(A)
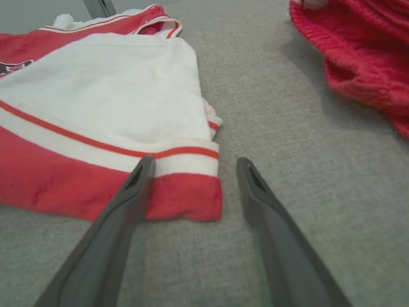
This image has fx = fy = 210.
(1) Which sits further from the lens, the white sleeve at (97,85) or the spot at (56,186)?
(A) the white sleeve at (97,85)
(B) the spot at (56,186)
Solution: (A) the white sleeve at (97,85)
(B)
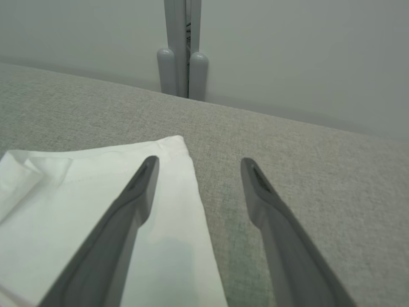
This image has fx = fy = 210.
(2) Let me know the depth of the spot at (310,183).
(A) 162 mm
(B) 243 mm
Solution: (A) 162 mm
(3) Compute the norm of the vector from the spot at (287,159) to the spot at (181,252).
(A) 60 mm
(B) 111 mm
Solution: (B) 111 mm
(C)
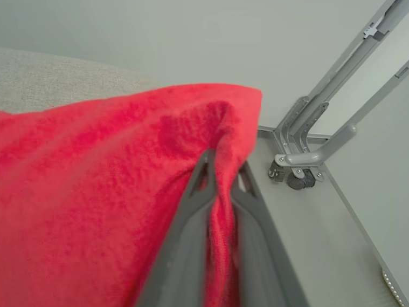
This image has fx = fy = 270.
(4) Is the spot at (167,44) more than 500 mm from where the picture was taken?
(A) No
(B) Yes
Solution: (B) Yes
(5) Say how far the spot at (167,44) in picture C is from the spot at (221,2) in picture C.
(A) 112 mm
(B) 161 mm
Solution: (B) 161 mm
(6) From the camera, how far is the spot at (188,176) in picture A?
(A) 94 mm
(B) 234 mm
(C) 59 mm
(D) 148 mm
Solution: (A) 94 mm
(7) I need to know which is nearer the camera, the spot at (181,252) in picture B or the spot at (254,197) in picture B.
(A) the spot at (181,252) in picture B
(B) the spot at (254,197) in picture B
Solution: (B) the spot at (254,197) in picture B
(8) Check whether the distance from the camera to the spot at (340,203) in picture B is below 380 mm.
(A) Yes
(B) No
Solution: (A) Yes
